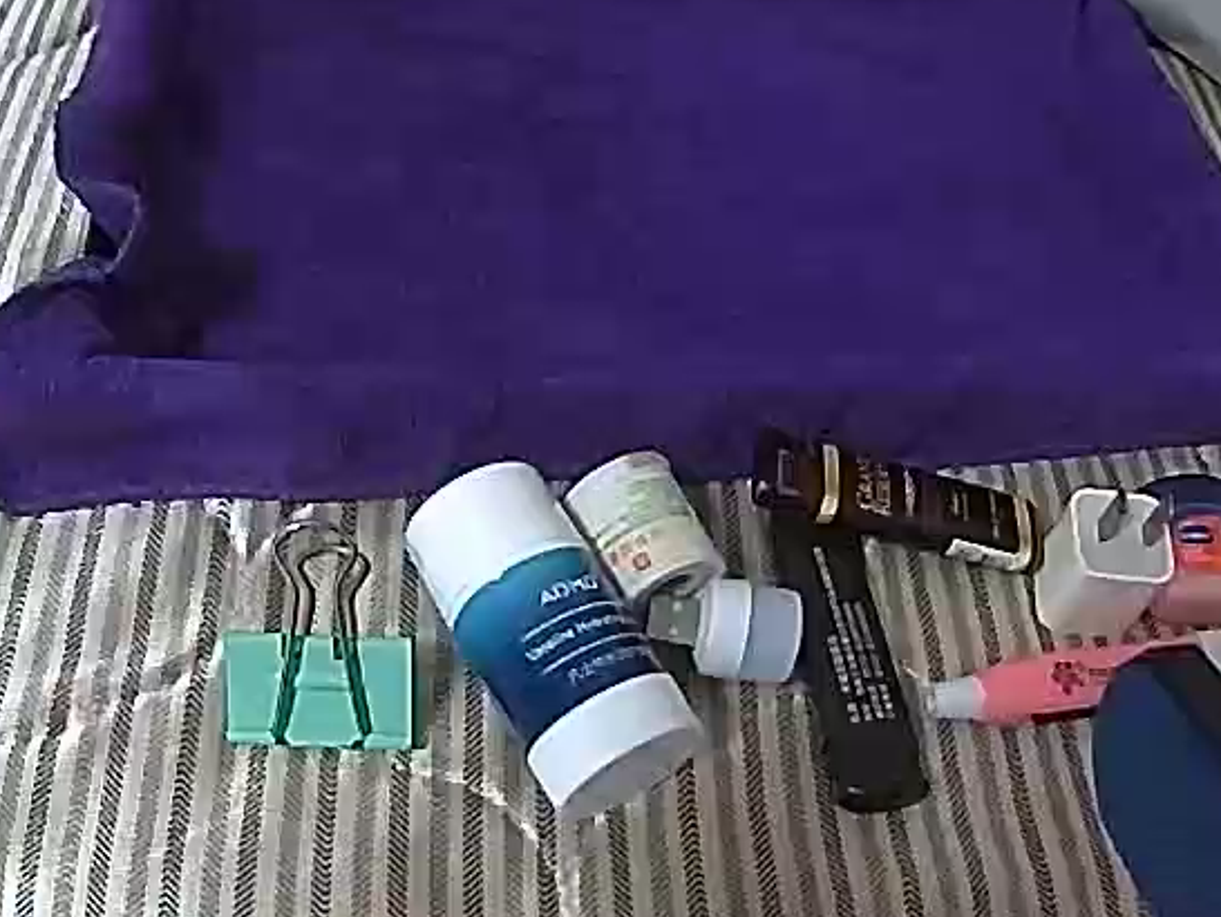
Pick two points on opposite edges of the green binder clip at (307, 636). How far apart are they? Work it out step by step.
Actual size ≈ 4.1 cm
Opposite edges: (224, 636), (401, 636)
Size in pixels = 401 - 224 = 177 px
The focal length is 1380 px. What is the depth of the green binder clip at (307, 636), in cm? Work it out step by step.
Distance from the camera = focal length · actual size / size in pixels = 1380 · 4.1 / 177 = 32.0 cm
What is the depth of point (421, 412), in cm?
31.9
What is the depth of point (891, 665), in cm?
30.6
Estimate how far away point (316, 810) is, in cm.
28.1
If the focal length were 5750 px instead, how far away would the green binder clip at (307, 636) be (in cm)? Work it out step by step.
Distance from the camera = focal length · actual size / size in pixels = 5750 · 4.1 / 177 = 133.2 cm
